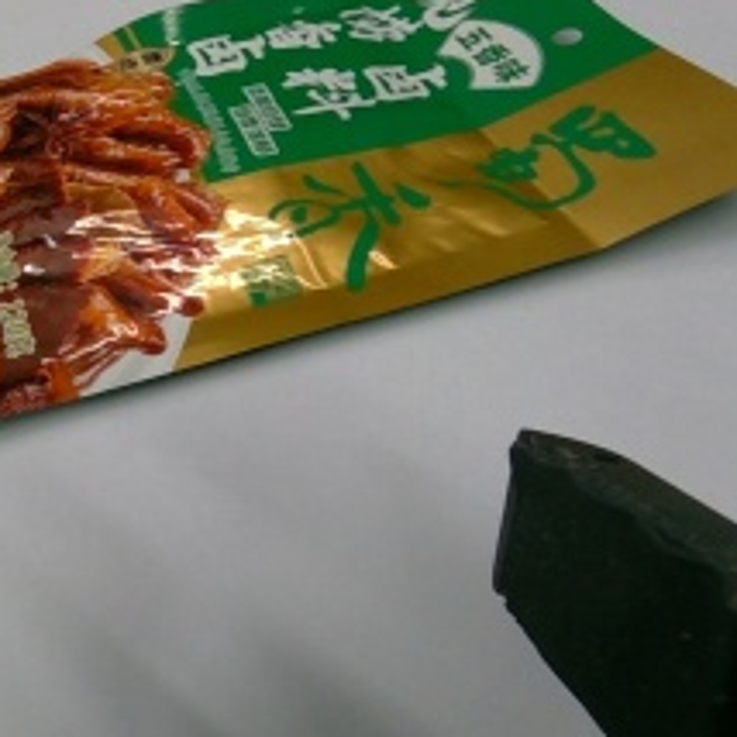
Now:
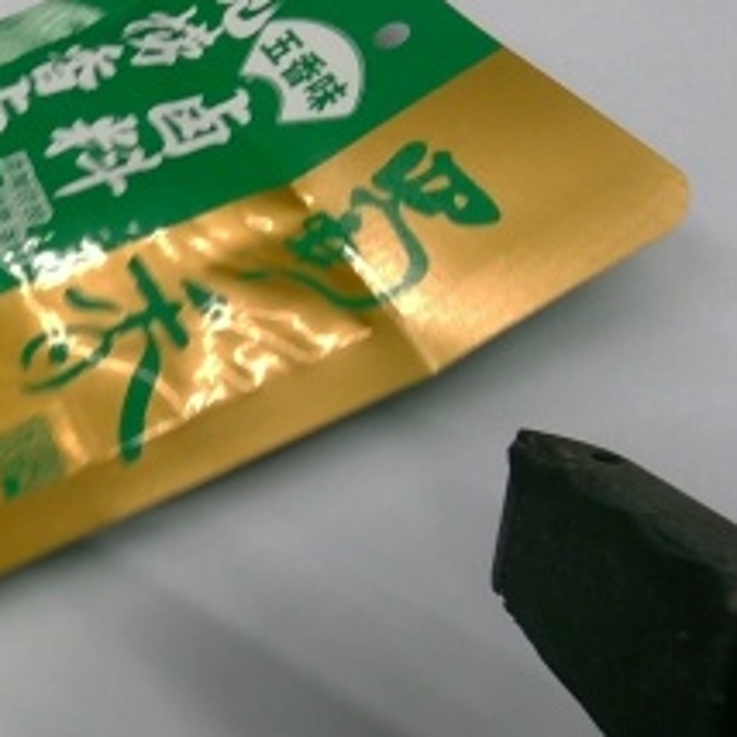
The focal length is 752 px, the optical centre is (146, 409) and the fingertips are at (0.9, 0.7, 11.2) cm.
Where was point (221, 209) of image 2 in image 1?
[424, 142]
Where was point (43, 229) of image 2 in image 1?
[284, 133]
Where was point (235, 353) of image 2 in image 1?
[439, 231]
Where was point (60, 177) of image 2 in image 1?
[295, 102]
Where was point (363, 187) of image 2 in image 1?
[541, 133]
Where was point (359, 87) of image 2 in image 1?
[539, 69]
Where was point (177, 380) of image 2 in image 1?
[392, 244]
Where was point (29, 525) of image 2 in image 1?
[276, 321]
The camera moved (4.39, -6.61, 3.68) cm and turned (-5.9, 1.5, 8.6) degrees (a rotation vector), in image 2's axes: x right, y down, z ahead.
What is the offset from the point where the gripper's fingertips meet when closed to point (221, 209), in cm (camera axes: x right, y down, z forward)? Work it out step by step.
In image 1: (424, 142)
Lens distortion: small
Corrected for the turn = (424, 142) rotated by (5.9, -1.5, -8.6) degrees = (364, 15)
Disparity in y = 15 − 209 = -194 px
Pixels from centre = 15 − 409 = -394 px
Depth = (focal length × move down − pixels from centre × move ahead) / disparity = (752 × (-6.61) − (-394) × 3.68) / (-194) = (-4970.72 − (-1449.92)) / (-194) = -3520.8 / (-194) = 18.1 cm
Right of the camera = (x − centre x) × depth / focal length = (221 − 146) × 18.1 / 752 = 1.8 cm
Down from the camera = (y − centre y) × depth / focal length = (209 − 409) × 18.1 / 752 = -4.8 cm
Offset = (right, down, depth) − fingertips = (1.8, -4.8, 18.1) − (0.9, 0.7, 11.2) = (0.9, -5.5, 6.9) cm
Between the fingers? no
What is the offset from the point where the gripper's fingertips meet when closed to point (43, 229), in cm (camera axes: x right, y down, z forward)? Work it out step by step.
In image 1: (284, 133)
Lens distortion: small
Corrected for the turn = (284, 133) rotated by (5.9, -1.5, -8.6) degrees = (219, 26)
Disparity in y = 26 − 229 = -203 px
Pixels from centre = 26 − 409 = -383 px
Depth = (focal length × move down − pixels from centre × move ahead) / disparity = (752 × (-6.61) − (-383) × 3.68) / (-203) = (-4970.72 − (-1409.44)) / (-203) = -3561.28 / (-203) = 17.5 cm
Right of the camera = (x − centre x) × depth / focal length = (43 − 146) × 17.5 / 752 = -2.4 cm
Down from the camera = (y − centre y) × depth / focal length = (229 − 409) × 17.5 / 752 = -4.2 cm
Offset = (right, down, depth) − fingertips = (-2.4, -4.2, 17.5) − (0.9, 0.7, 11.2) = (-3.3, -4.9, 6.3) cm
Between the fingers? no
